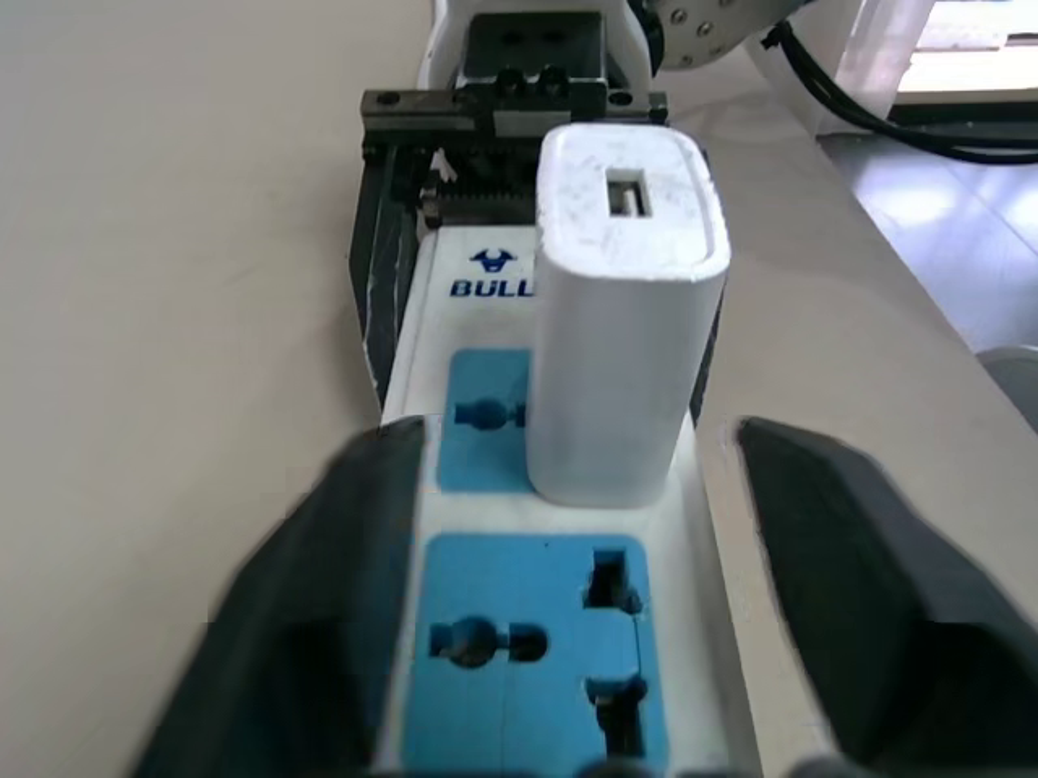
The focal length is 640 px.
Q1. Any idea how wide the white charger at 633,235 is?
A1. 2.1 centimetres.

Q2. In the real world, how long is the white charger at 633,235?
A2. 5.7 centimetres.

